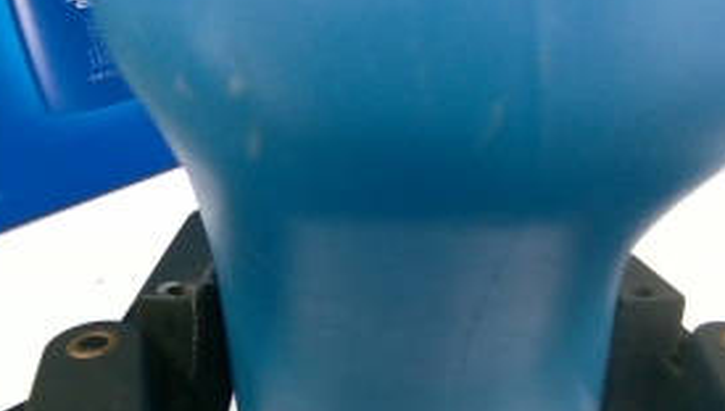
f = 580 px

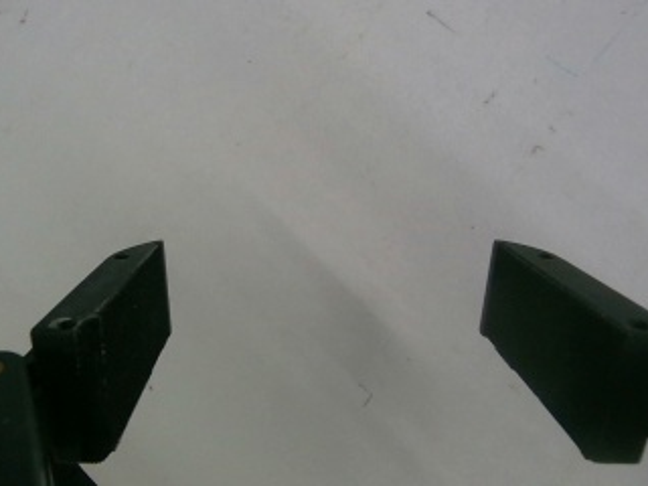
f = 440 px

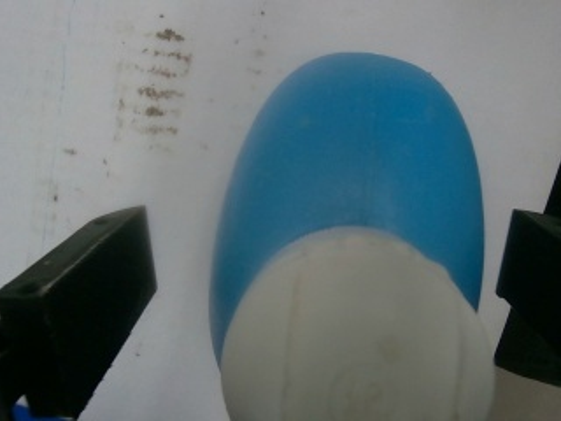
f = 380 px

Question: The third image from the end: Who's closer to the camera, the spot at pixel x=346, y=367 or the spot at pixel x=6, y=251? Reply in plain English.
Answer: It's the spot at pixel x=346, y=367.

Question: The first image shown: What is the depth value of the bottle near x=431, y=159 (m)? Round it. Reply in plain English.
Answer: It's about 0.05m away.

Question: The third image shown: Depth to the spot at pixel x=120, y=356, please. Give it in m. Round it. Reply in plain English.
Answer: The spot at pixel x=120, y=356 sits about 0.26m away.

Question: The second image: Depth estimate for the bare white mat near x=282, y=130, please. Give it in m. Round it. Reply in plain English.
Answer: Estimated at 0.19m.

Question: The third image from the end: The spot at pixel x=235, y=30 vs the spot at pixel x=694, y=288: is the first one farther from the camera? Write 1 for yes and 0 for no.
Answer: 0

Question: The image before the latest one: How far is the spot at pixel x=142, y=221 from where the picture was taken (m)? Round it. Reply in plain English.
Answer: About 0.18m.

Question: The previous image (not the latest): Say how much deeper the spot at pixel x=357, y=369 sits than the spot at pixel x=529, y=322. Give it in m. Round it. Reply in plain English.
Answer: The spot at pixel x=357, y=369 is 0.08m farther back.

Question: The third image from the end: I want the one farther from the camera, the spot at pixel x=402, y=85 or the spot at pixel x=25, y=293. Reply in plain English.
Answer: It would be the spot at pixel x=25, y=293.

